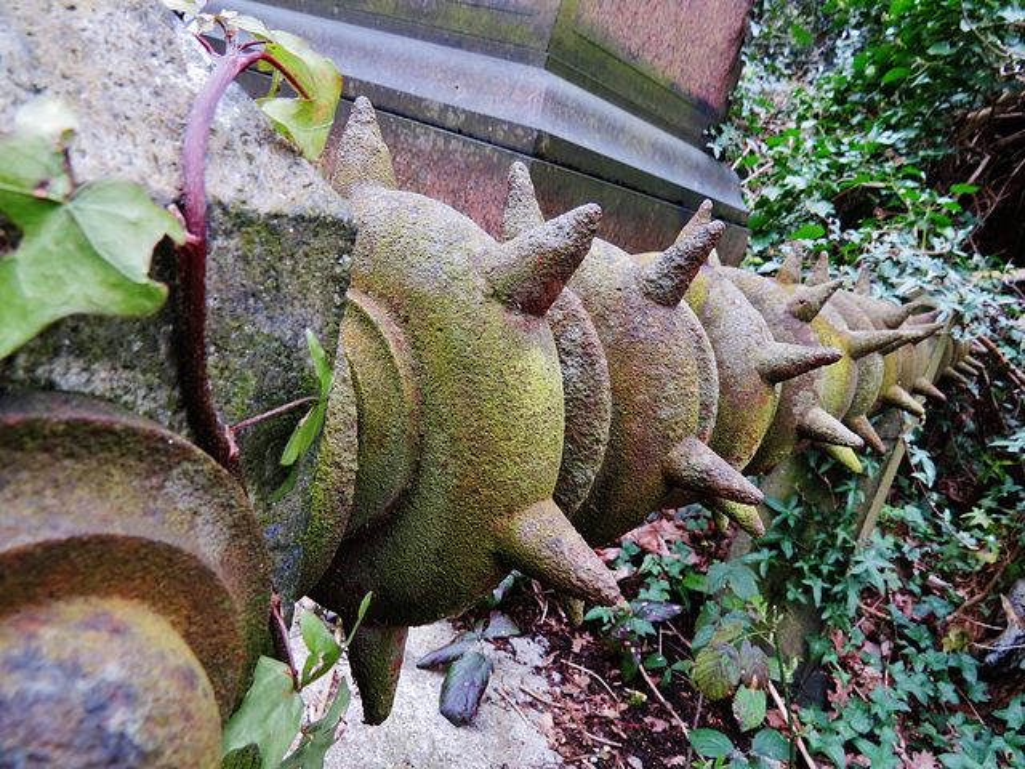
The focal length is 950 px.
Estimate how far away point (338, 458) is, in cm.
34.5
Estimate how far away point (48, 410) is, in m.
0.24
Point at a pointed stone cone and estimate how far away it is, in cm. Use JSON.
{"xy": [556, 555], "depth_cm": 37.1}
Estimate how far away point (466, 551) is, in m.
0.39
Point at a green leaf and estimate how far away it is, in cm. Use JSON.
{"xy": [314, 84], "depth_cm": 34.5}
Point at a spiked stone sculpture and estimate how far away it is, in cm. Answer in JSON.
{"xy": [450, 410], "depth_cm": 37.4}
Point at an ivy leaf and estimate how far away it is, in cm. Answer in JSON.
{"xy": [309, 420], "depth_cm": 30.1}
